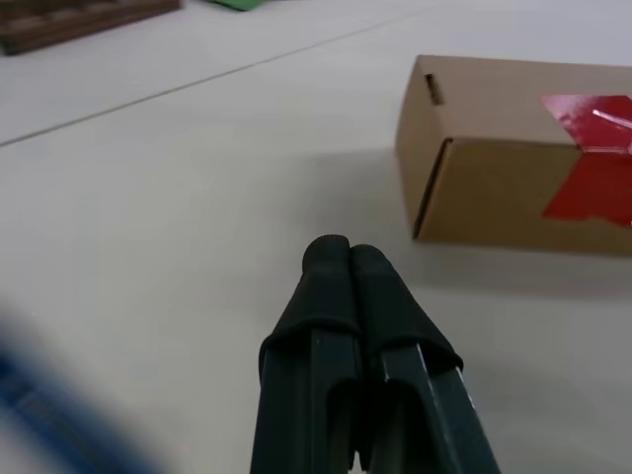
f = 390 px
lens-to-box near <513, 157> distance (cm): 15
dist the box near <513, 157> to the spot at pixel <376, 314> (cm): 12
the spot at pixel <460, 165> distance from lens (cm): 16
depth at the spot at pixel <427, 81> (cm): 19
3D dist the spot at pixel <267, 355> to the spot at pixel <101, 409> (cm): 11
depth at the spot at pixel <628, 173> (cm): 15
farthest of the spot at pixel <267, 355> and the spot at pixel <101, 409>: spot at pixel <101, 409>
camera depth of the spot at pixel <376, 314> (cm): 7
